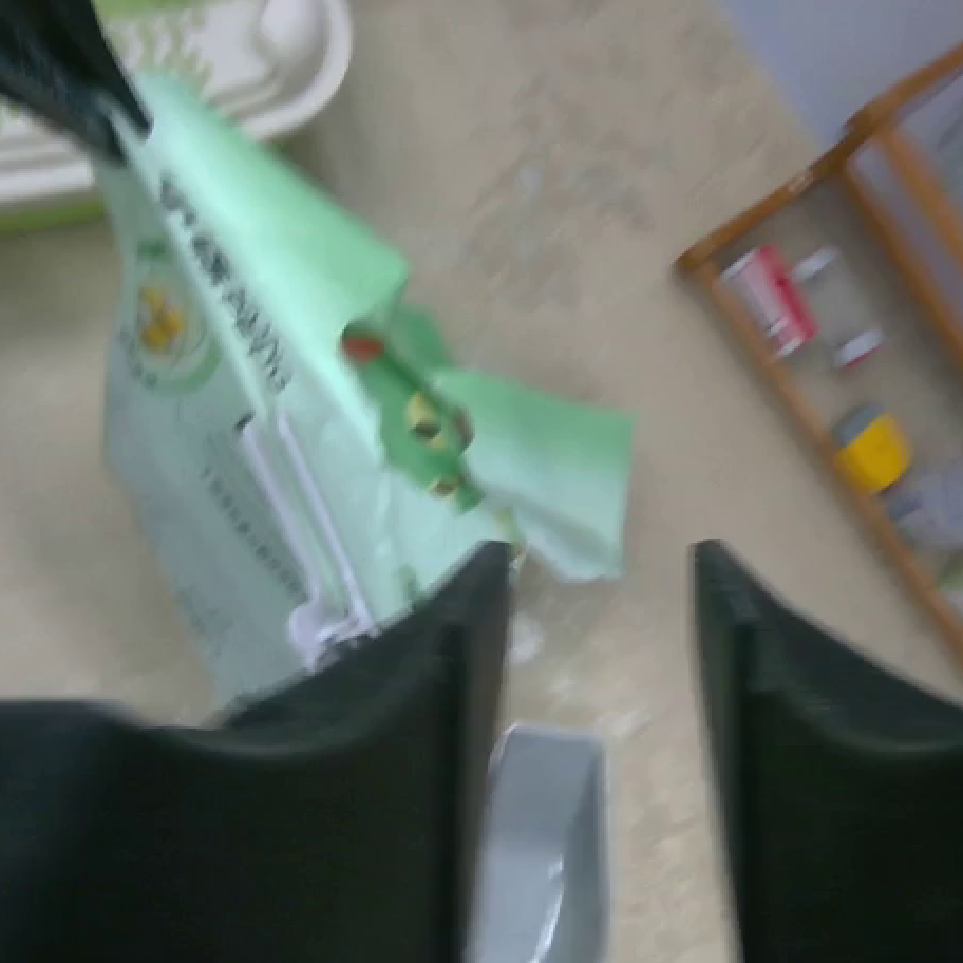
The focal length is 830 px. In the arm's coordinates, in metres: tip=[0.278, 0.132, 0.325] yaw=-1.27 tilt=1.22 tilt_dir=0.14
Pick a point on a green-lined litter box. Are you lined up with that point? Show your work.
Green-lined litter box: at (248, 24)
Where the gripper would land if it went straight down: (362, 661)
Gap right in the image ~ -0.090 m
Gap up in the image ~ 0.275 m
Image right, in the arm's axes = (cos(yaw), sin(yaw)) = (cos(-1.27), sin(-1.27)) = (0.296, -0.955)
Image up, in the arm's axes = (-sin(yaw), cos(yaw)) = (0.955, 0.296)
Move = gap right * image right + gap up * image up = -0.090 * (0.296, -0.955) + 0.275 * (0.955, 0.296) = (0.236, 0.167) m
Goal = tip + move = (0.278, 0.132) + (0.236, 0.167) = (0.514, 0.299) m
Distance to move = sqrt(0.236**2 + 0.167**2) = 0.289 m
Lined up (within 0.02 m)? 0.289 >= 0.02, so no
